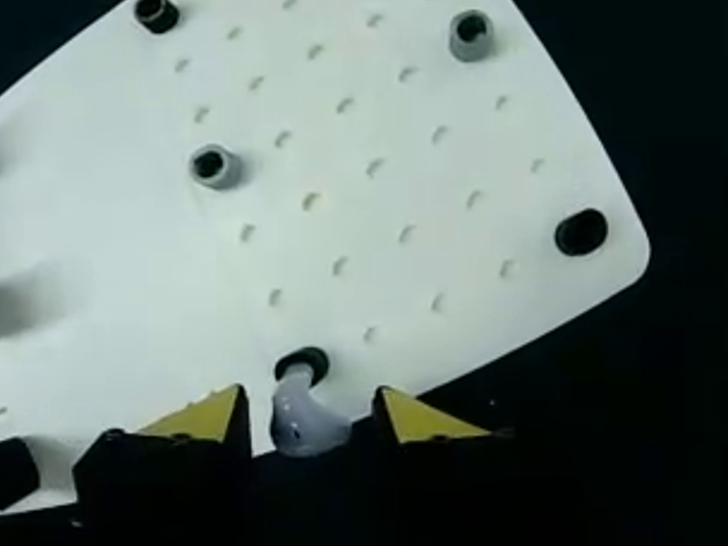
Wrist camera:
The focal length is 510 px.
The actual distance between the board at x=350, y=80 and pixel x=439, y=257 is close to 6 centimeters.
In this photo, of pixel x=89, y=10 and the board at x=350, y=80, the more distant one is pixel x=89, y=10.
The camera depth at pixel x=283, y=302 is 14 centimeters.
The lavender earbud at x=307, y=425 lies at a distance from pixel x=626, y=324 of about 9 centimeters.
The camera sees the lavender earbud at x=307, y=425 at a depth of 10 centimeters.
